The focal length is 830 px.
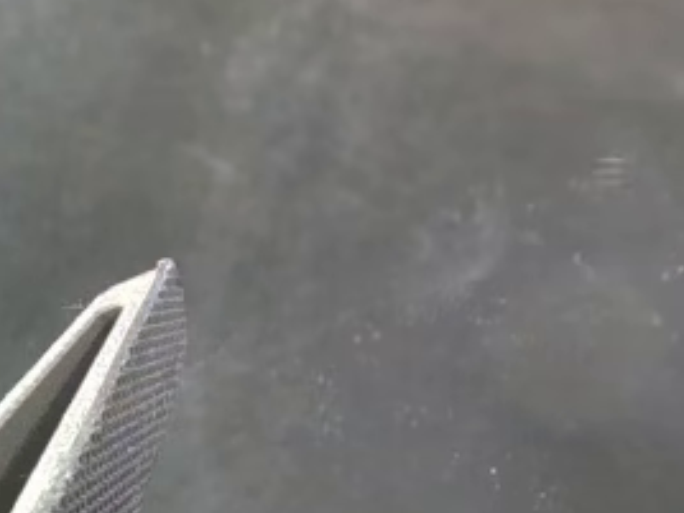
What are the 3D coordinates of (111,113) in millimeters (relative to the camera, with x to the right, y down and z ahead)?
(-91, -56, 348)

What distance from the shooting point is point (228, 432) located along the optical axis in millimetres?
287

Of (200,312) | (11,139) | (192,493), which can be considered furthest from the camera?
(11,139)

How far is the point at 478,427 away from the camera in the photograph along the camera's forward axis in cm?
29.0

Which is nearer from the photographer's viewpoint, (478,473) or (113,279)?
(478,473)

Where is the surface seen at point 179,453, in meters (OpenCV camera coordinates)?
(-0.055, 0.067, 0.283)

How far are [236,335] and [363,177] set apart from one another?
84mm

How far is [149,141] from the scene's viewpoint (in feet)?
1.124

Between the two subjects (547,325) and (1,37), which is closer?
(547,325)

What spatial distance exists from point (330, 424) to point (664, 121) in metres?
0.200

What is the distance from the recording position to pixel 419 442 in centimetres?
28.7

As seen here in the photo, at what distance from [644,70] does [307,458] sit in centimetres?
23.1

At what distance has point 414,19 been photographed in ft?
1.241

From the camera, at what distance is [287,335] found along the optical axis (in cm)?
30.5

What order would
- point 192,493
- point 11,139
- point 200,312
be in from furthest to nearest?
point 11,139
point 200,312
point 192,493

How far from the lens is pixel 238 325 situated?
30.6 cm

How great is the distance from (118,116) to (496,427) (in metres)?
0.194

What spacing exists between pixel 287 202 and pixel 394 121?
6.0cm

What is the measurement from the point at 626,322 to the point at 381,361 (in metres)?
0.097

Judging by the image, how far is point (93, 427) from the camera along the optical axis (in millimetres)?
99

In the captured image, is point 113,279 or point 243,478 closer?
point 243,478

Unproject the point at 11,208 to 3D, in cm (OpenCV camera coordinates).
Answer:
(-12.3, -1.7, 32.7)

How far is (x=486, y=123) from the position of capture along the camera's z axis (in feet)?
1.160
